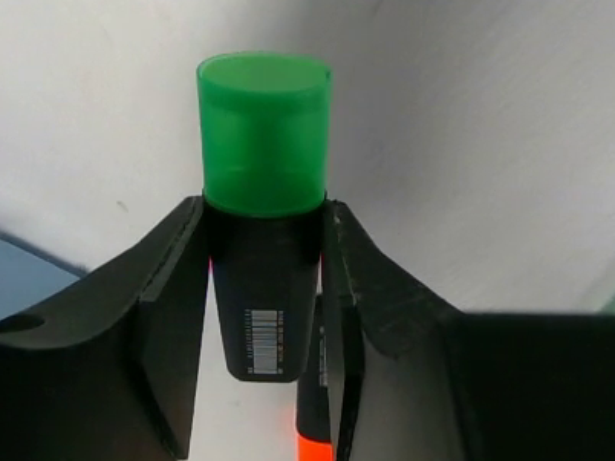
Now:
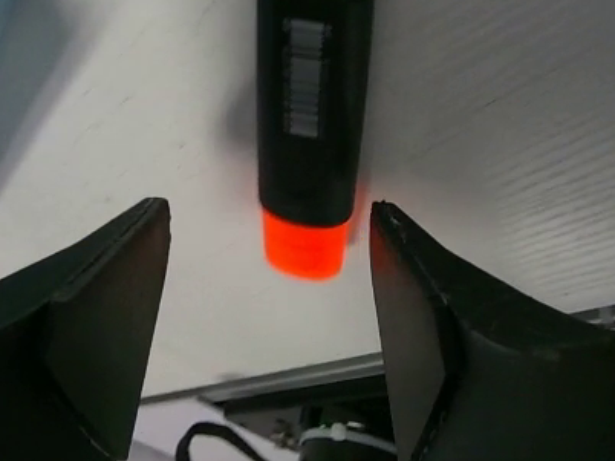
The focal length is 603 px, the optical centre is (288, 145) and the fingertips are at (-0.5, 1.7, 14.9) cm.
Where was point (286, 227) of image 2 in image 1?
[310, 445]
